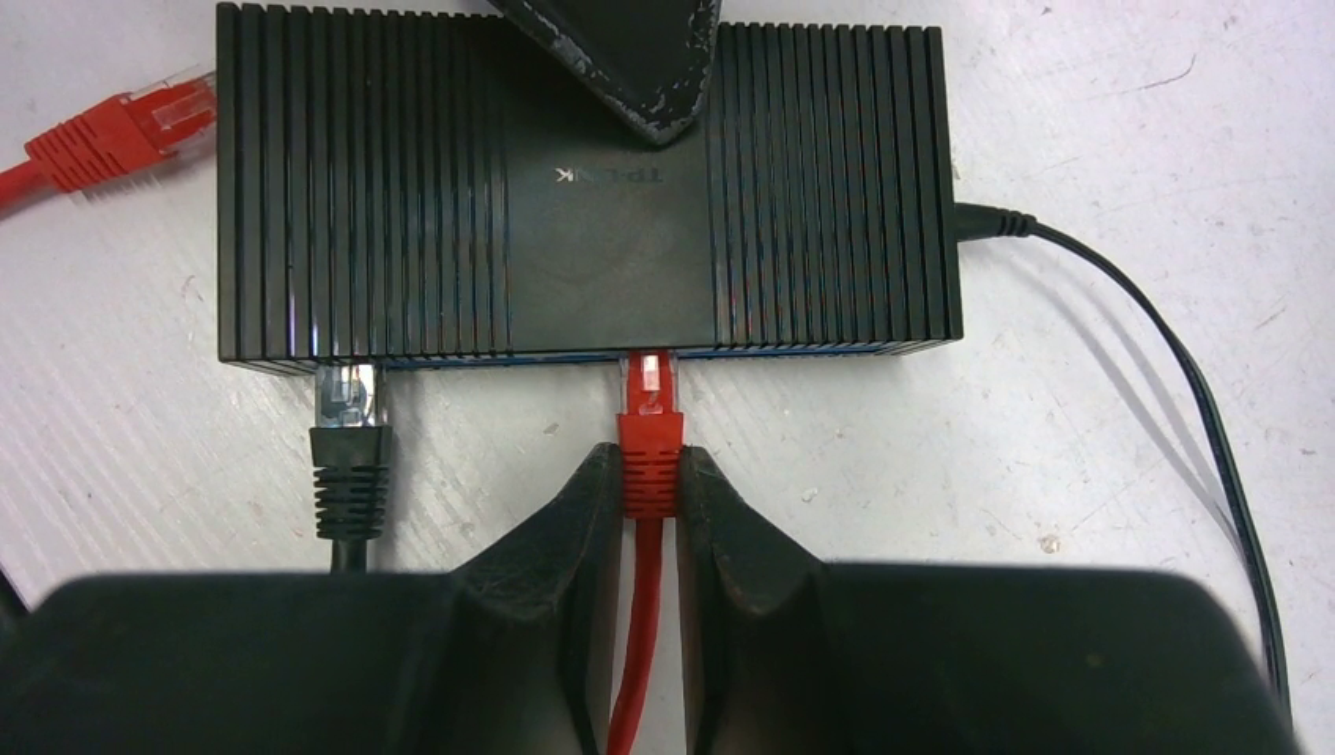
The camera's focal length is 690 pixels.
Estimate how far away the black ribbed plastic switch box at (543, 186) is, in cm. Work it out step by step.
Physical size ~ 13.9 cm
Edge pixels: (220, 188), (950, 184)
Size in the image = sqrt((950 - 220)**2 + (188 - 184)**2) = 730 px
Depth = focal length * physical size / size in the image = 690 * 13.9 / 730 = 13.1 cm
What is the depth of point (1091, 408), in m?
0.168
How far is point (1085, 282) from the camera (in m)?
0.170
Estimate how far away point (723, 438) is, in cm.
15.5
